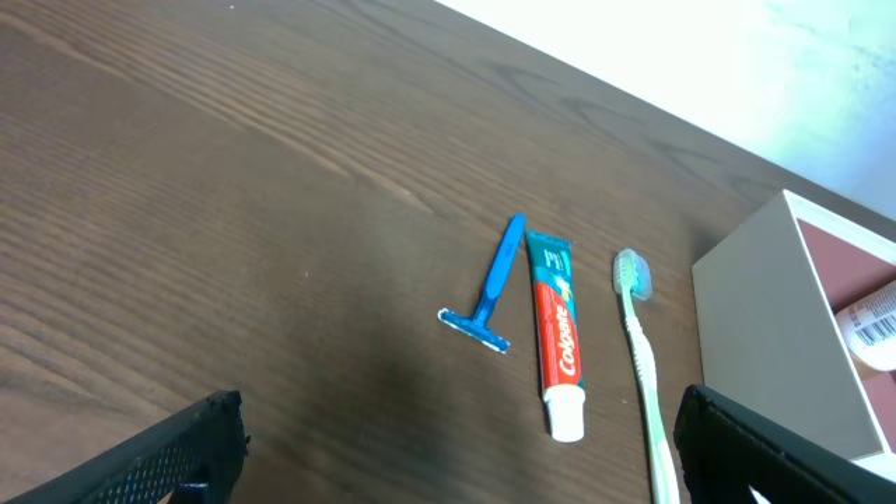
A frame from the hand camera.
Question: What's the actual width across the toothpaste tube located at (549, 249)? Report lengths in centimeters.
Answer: approx. 2.1 cm

